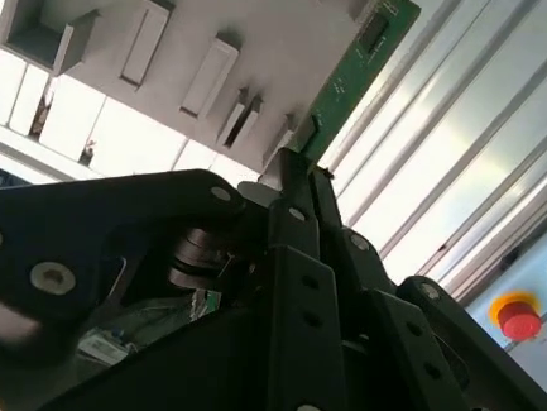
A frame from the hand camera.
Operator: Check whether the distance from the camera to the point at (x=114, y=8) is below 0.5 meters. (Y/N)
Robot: Y.
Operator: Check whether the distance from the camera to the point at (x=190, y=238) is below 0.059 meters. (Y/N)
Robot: N.
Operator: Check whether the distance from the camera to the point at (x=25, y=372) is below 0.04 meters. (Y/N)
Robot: N.
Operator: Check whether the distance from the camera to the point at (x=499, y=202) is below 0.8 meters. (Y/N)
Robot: Y.
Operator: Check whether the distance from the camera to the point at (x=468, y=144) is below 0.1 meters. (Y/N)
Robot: N.
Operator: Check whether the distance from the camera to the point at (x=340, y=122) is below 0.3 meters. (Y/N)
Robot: Y.
